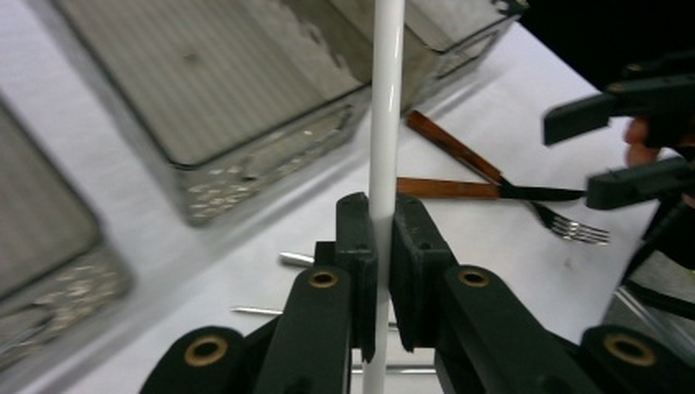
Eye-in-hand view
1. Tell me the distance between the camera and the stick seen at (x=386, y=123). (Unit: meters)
0.090
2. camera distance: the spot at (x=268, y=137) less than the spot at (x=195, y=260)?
yep
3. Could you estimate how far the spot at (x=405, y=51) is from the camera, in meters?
0.275
